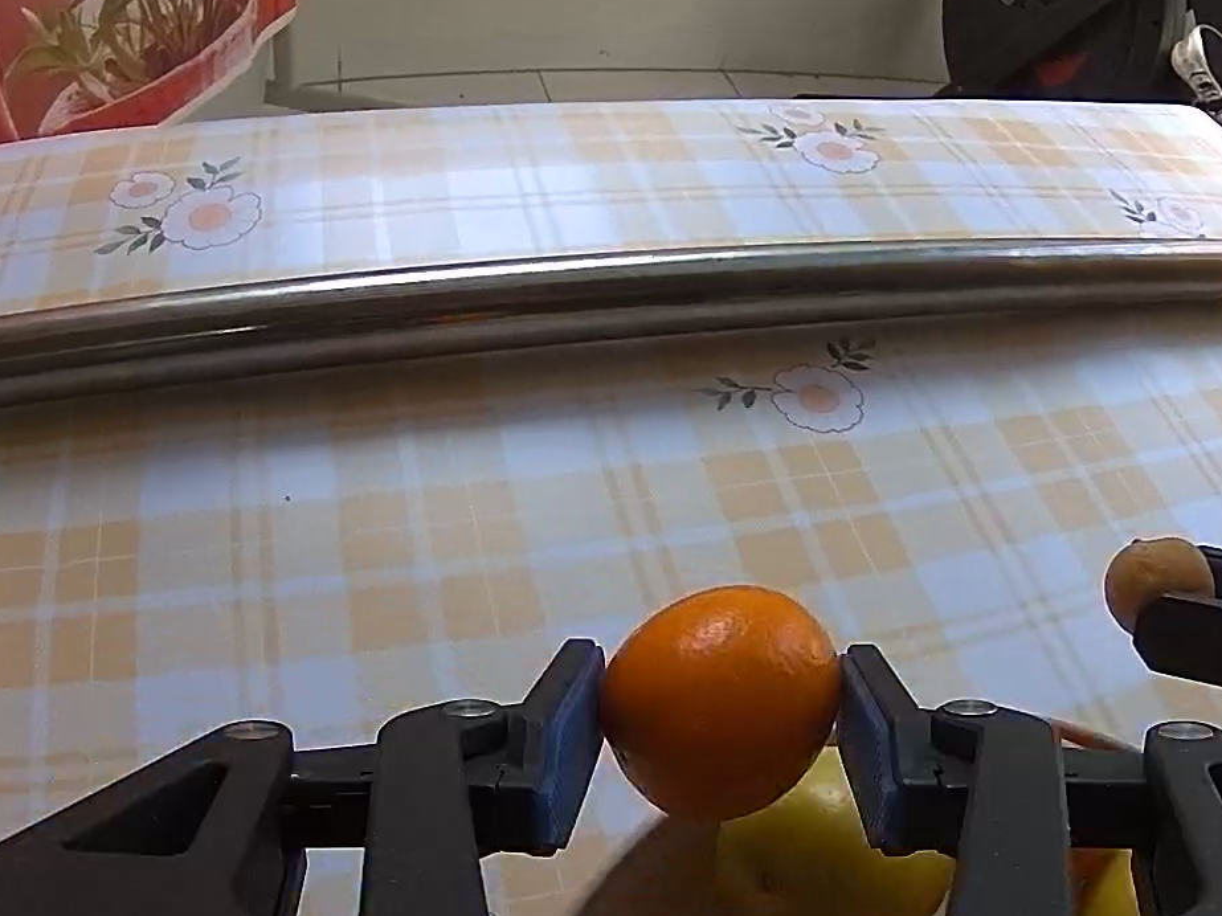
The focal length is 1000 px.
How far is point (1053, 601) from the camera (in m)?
0.27
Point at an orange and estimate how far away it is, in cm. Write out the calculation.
Location: (722, 691)
Edge pixels: (636, 786), (809, 613)
Size in the image = √((809 - 636)² + (786 - 613)²) = 245 px
Physical size ≈ 3.5 cm
Depth = focal length × physical size / size in the image = 1000 × 3.5 / 245 = 14.3 cm
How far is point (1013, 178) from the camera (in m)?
0.45
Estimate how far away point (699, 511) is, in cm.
27.4
